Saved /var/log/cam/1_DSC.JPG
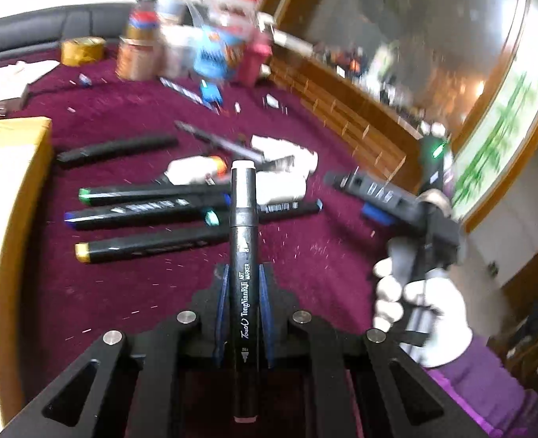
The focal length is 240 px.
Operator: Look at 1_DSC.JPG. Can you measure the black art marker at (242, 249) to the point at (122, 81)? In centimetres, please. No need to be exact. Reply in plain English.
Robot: The distance from the black art marker at (242, 249) to the point at (122, 81) is 41 centimetres.
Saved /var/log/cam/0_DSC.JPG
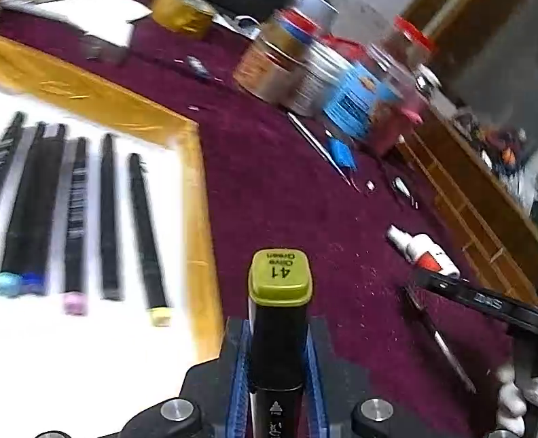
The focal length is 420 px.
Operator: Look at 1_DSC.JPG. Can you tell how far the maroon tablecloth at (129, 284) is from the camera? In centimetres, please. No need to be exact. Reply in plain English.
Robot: Along the camera's viewing axis, the maroon tablecloth at (129, 284) is 15 centimetres out.
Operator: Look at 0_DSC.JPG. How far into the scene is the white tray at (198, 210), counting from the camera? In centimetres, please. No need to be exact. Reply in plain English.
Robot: From where the picture was taken, the white tray at (198, 210) is about 26 centimetres away.
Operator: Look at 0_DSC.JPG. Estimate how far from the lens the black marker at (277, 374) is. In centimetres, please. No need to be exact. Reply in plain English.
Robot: The black marker at (277, 374) sits 11 centimetres from the camera.
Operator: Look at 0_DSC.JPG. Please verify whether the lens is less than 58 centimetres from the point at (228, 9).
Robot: Nope
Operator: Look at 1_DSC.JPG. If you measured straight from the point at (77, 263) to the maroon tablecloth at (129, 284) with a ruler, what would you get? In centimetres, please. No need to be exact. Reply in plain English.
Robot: As the crow flies, the point at (77, 263) to the maroon tablecloth at (129, 284) is 4 centimetres.
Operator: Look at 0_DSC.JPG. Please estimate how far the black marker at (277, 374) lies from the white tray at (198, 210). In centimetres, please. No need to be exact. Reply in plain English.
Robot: The vector from the black marker at (277, 374) to the white tray at (198, 210) has a length of 16 centimetres.
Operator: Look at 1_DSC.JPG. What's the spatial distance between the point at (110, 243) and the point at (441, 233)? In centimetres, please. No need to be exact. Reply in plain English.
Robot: Measured in 3D, the distance from the point at (110, 243) to the point at (441, 233) is 25 centimetres.
